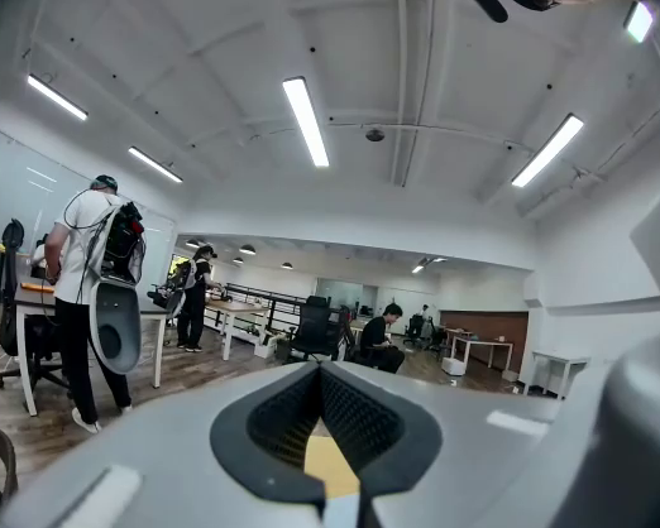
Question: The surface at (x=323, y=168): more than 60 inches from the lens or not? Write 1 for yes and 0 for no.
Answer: 1

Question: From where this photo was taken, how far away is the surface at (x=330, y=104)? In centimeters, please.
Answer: 222.1

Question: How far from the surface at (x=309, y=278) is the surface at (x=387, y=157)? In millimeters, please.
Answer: 3699

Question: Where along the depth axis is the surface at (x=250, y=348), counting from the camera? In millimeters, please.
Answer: 3096

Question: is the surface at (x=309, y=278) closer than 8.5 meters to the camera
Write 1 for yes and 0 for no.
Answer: 1

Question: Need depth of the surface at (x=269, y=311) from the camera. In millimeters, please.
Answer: 3556

